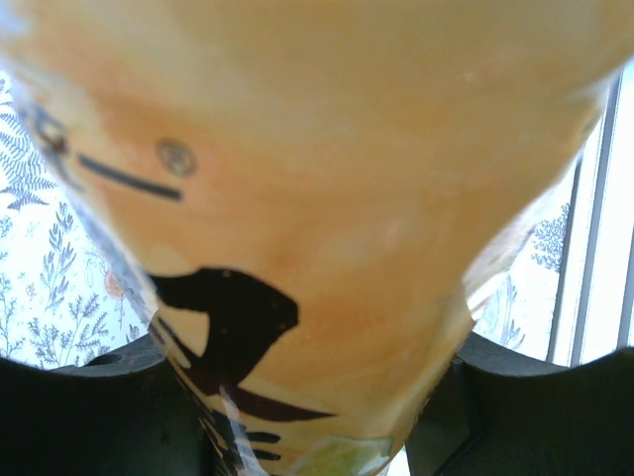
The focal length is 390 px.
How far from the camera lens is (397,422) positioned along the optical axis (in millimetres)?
76

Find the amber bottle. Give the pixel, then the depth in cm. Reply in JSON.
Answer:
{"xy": [327, 198], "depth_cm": 5.1}

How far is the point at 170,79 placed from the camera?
51 mm

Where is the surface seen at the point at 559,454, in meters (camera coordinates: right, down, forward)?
(0.029, 0.025, 0.045)

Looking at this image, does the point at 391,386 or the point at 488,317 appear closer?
the point at 391,386

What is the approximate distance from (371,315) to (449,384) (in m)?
0.026

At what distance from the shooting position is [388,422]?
0.074 meters

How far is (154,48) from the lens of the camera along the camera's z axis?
0.050 m

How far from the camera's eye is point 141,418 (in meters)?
0.062

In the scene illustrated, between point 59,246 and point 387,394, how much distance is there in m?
0.406

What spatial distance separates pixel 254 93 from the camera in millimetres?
49

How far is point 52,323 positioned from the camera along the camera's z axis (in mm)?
374

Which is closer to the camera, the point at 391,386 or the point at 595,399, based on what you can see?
the point at 595,399

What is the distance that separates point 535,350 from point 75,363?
40.6cm

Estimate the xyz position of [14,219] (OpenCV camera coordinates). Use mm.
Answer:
(-303, -19, 389)

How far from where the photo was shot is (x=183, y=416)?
0.077 m

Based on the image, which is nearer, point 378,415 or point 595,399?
point 595,399

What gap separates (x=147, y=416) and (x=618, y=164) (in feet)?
1.180
